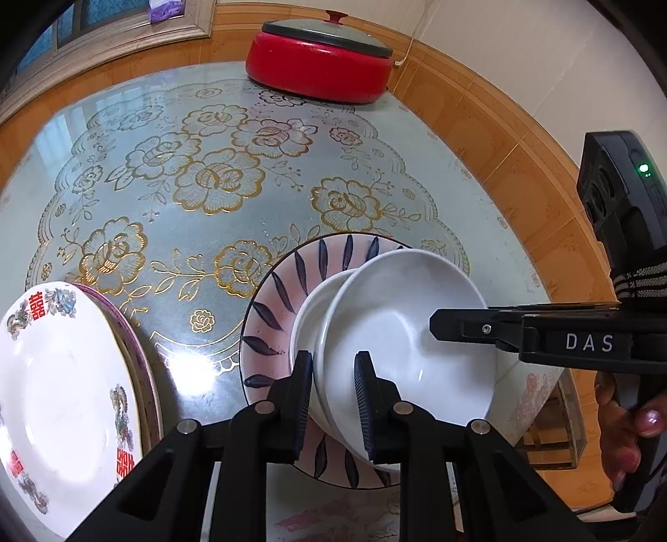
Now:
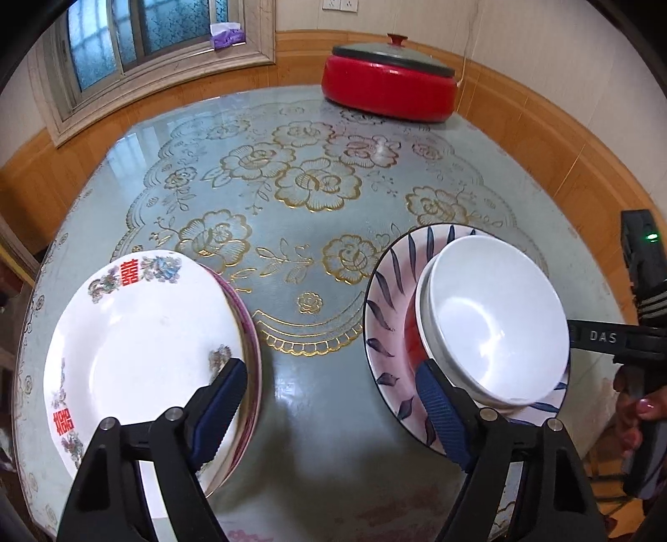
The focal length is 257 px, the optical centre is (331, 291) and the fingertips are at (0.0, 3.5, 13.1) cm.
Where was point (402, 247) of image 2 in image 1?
[290, 265]
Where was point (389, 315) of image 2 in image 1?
[276, 338]
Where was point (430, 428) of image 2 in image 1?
[321, 454]
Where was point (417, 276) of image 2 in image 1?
[305, 295]
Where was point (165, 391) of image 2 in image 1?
[82, 428]
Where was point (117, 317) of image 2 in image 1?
[32, 356]
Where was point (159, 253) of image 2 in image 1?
[58, 285]
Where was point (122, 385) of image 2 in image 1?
[50, 420]
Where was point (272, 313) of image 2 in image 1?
[168, 334]
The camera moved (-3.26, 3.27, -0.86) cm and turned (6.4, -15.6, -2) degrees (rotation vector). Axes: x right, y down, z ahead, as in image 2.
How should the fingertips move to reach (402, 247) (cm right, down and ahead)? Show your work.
Match in image 1: (290, 265)
Lens distortion: small
Without the rotation = (290, 265) rotated by (-6.4, 15.6, 2) degrees = (361, 294)
Shift in y = 294 − 247 = 47 px
Pixels from centre = 294 − 291 = 3 px
Depth = (focal length × move down − pixels from centre × move ahead) / shift = (257 × 3.27 − 3 × (-0.86)) / 47 = (840.39 − (-2.58)) / 47 = 842.97 / 47 = 17.9 cm
Right of the camera ≈ 5.1 cm
Down from the camera ≈ -3.2 cm
From the fingertips = (right, down, depth) − fingertips = (5.1, -3.2, 17.9) − (0.0, 3.5, 13.1) = (5.1, -6.7, 4.8) cm
If I closed now, would that point be between the fingertips? no
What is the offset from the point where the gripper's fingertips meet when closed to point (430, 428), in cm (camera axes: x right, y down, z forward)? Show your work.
Match in image 1: (321, 454)
Lens distortion: too large to triangulate
Depth by eye ≈ 12.0 cm
Right of the camera ≈ 5.5 cm
Down from the camera ≈ 7.6 cm
From the fingertips = (right, down, depth) − fingertips = (5.5, 7.6, 12.0) − (0.0, 3.5, 13.1) = (5.5, 4.1, -1.1) cm
If I closed now, would that point be between the fingertips? no
